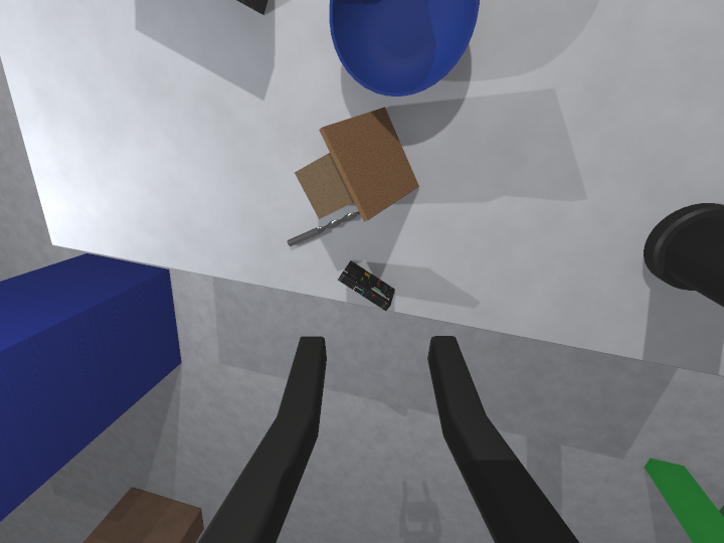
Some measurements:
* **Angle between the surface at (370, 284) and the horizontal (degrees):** 90
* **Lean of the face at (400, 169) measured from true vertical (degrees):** 30
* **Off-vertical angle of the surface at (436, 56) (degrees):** 49
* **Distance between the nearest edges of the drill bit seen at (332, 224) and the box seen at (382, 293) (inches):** 1.9
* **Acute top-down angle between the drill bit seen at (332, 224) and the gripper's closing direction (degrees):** 25
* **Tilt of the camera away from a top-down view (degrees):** 25
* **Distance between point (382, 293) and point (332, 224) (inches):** 4.2
